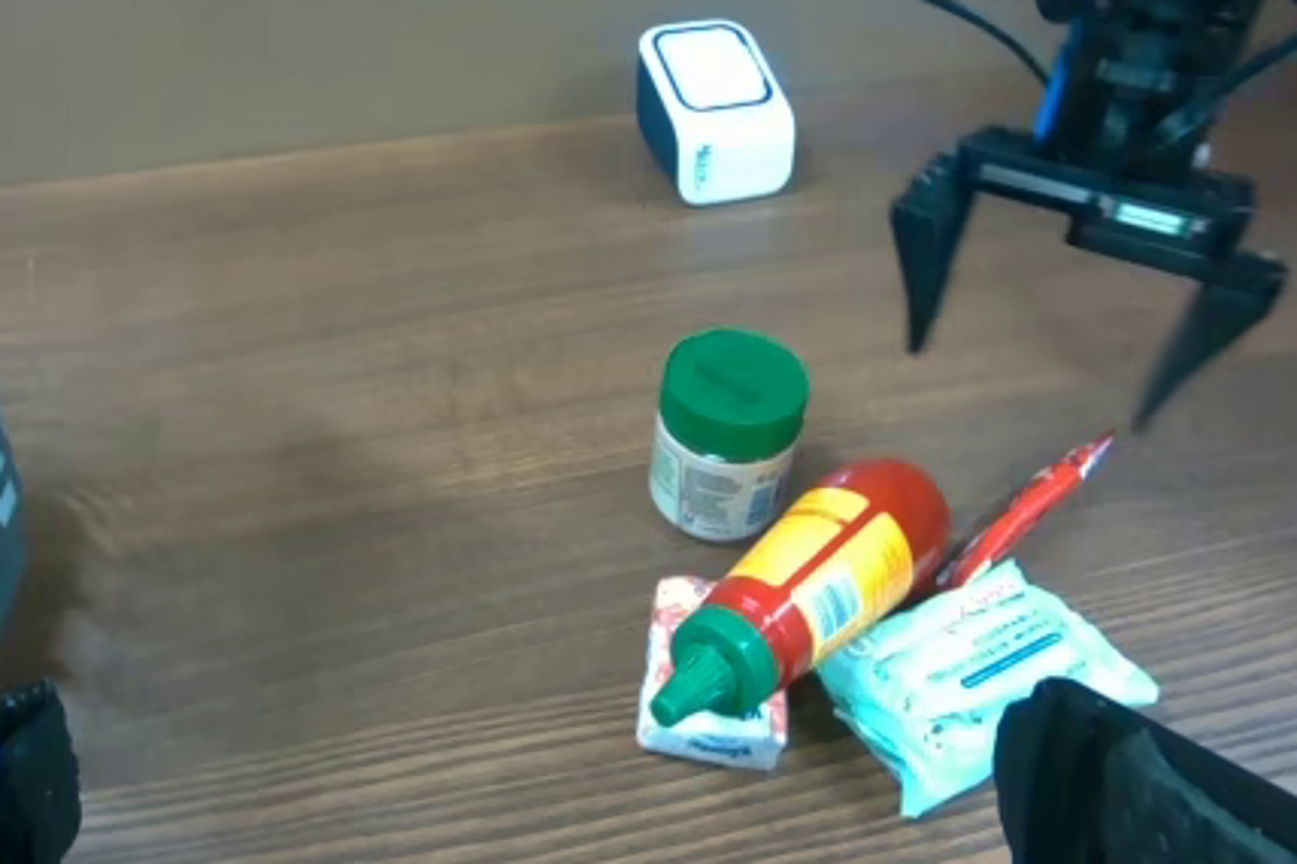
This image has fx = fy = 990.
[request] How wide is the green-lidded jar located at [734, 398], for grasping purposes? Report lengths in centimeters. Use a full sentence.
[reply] The span of the green-lidded jar located at [734, 398] from edge to edge is 6.4 centimeters.
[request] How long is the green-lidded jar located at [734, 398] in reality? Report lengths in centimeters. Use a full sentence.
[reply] Along its longest axis, the green-lidded jar located at [734, 398] measures 10.1 centimeters.
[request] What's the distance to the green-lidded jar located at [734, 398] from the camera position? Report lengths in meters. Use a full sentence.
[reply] The camera sees the green-lidded jar located at [734, 398] at a depth of 0.437 meters.
